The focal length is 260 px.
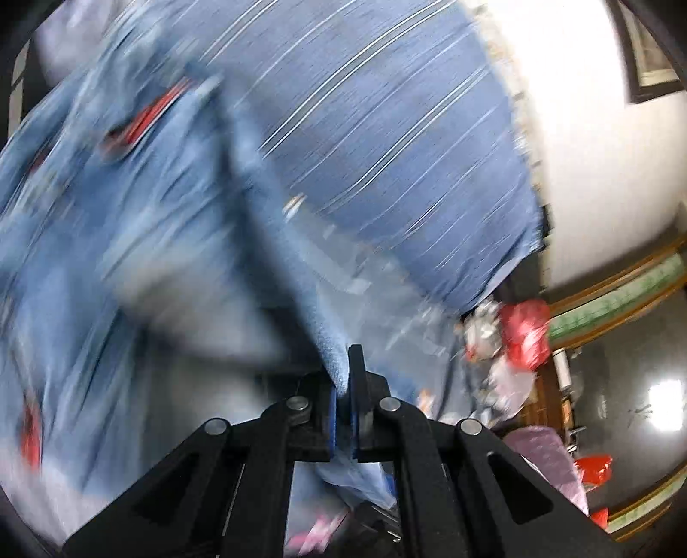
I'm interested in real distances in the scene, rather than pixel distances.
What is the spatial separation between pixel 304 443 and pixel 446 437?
0.040 metres

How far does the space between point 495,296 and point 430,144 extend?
743 mm

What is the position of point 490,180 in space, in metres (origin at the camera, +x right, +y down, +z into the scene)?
(0.317, -0.219, 0.467)

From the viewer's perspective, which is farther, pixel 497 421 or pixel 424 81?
pixel 497 421

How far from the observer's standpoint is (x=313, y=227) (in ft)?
1.263

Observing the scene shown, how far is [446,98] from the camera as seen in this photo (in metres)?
0.323

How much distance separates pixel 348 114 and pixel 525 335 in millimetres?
856

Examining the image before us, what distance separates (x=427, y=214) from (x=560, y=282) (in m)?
1.590

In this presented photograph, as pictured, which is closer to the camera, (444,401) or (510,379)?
(444,401)

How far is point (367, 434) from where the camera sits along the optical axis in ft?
0.217

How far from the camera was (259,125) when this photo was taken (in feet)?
0.972

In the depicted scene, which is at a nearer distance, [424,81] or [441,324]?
[424,81]

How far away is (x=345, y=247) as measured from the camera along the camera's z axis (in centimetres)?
42.6

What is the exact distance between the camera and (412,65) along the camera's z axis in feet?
0.898

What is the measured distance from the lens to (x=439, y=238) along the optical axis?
1.767ft

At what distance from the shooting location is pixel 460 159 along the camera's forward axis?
1.356 ft

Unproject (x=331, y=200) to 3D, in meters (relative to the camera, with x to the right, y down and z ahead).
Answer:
(-0.016, -0.136, 0.419)
